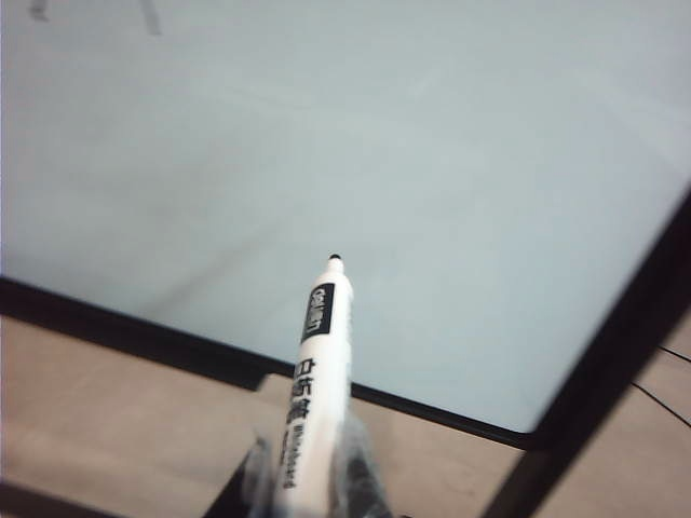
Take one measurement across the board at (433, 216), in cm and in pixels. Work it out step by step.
Real span: about 45.0 cm
Endpoints: (8, 216), (667, 216)
Apparent span = 667 - 8 = 659 px
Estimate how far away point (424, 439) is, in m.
1.224
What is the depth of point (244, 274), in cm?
35.7
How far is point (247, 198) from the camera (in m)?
0.327
